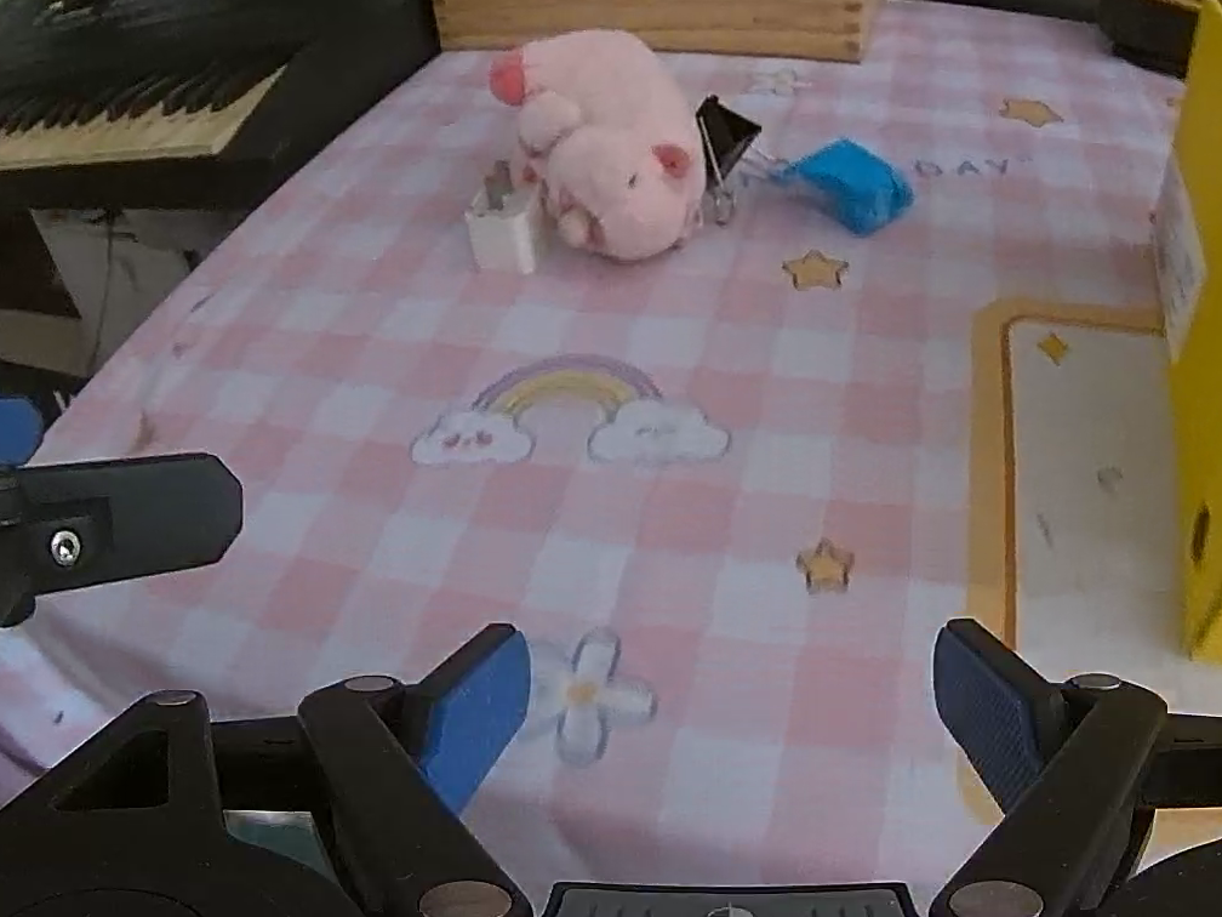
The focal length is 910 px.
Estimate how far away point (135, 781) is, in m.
0.067
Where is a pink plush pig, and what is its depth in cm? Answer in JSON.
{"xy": [606, 127], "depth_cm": 33.0}
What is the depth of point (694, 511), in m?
0.265
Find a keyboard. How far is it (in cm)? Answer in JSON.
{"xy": [188, 78], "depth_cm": 53.8}
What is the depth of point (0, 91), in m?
0.602
